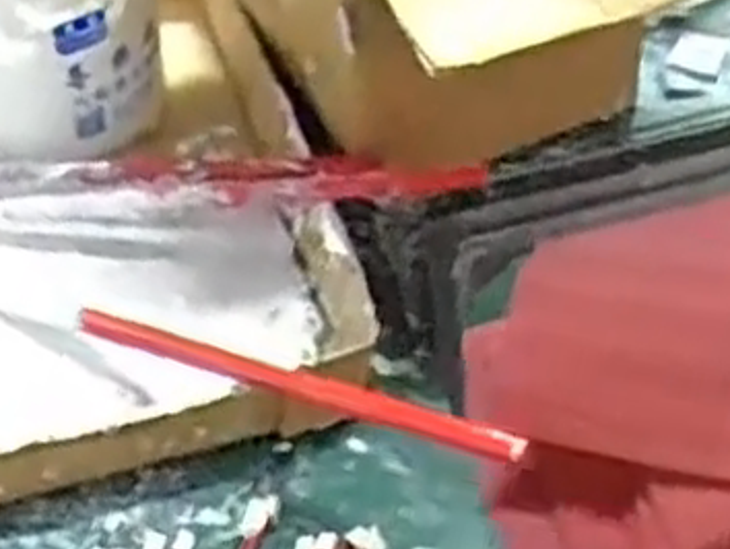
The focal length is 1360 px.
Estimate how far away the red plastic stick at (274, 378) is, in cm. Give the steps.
Edge pixels: (77, 319), (525, 451)
True span ≈ 16.5 cm
Span in the image = √((525 − 77)² + (451 − 319)²) = 467 px
Depth = focal length × true span / span in the image = 1360 × 16.5 / 467 = 48.1 cm
